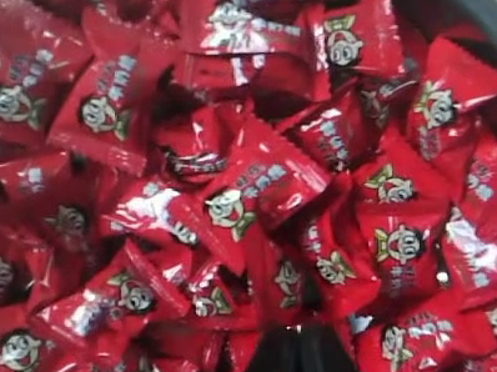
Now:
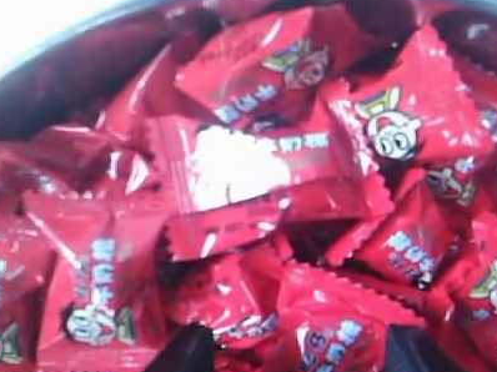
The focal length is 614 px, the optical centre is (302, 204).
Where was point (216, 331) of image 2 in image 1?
[182, 158]
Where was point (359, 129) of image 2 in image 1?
[322, 38]
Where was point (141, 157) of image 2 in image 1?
[170, 15]
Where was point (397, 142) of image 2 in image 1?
[345, 53]
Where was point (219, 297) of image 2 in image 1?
[191, 134]
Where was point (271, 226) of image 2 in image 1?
[246, 80]
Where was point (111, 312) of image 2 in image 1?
[117, 108]
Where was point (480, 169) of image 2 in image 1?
[395, 98]
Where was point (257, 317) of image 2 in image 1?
[214, 155]
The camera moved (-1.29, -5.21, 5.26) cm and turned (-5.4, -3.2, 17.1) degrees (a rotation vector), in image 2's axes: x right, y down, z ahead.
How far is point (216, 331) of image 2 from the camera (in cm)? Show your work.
Same point in image 1: (182, 158)
Lens distortion: small
With the camera's turn undone = (182, 158) rotated by (5.4, 3.2, -17.1) degrees = (199, 133)
Shift in y = 133 − 331 = -198 px
Pixels from centre = 133 − 204 = -71 px
Depth = (focal length × move down − pixels from centre × move ahead) ÷ shift = (614 × (-5.21) − (-71) × 5.26) ÷ (-198) = (-3198.94 − (-373.46)) ÷ (-198) = -2825.48 ÷ (-198) = 14.3 cm
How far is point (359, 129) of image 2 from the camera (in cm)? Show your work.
Same point in image 1: (322, 38)
Lens distortion: small
With the camera's turn undone = (322, 38) rotated by (5.4, 3.2, -17.1) degrees = (297, -29)
Shift in y = -29 − 129 = -158 px
Pixels from centre = -29 − 204 = -233 px
Depth = (focal length × move down − pixels from centre × move ahead) ÷ shift = (614 × (-5.21) − (-233) × 5.26) ÷ (-158) = (-3198.94 − (-1225.58)) ÷ (-158) = -1973.36 ÷ (-158) = 12.5 cm
